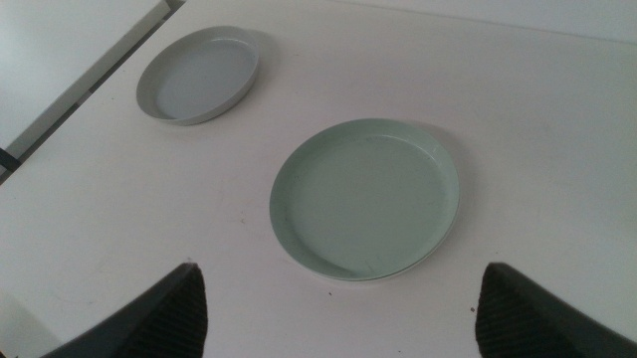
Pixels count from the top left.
**What's the actual width across the mint green bowl? Tell me briefly.**
Just about 18.2 centimetres.

**which one is more distant the mint green bowl or the dark strip at column 10, row 162
Answer in a sentence.**
The farther one is the dark strip.

